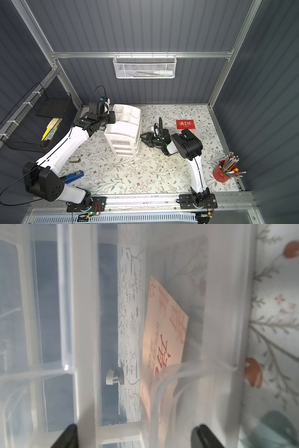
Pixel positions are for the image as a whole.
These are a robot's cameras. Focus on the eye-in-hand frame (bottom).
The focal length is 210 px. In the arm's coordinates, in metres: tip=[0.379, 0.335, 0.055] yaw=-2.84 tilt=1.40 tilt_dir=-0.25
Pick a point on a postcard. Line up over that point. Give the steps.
Postcard: pixel (165, 341)
Spot straight below the gripper: (140, 435)
Error right in the picture ≈ -0.067 m (measured parallel to the ground, though from here the point appears right of the landing spot)
Error up in the picture ≈ 0.038 m
Picture right, in the arm's axes = (cos(yaw), sin(yaw)) = (cos(-2.84), sin(-2.84)) = (-0.955, -0.297)
Picture up, in the arm's axes = (-sin(yaw), cos(yaw)) = (0.297, -0.955)
Move = error right × picture right + error up × picture up = -0.067 × (-0.955, -0.297) + 0.038 × (0.297, -0.955) = (0.075, -0.016) m
New position = tip + move = (0.379, 0.335) + (0.075, -0.016) = (0.454, 0.319) m
Length of the move = √(0.075² + (-0.016)²) = 0.077 m
Lined up before moving (within 0.02 m)? 0.077 ≥ 0.02, so no
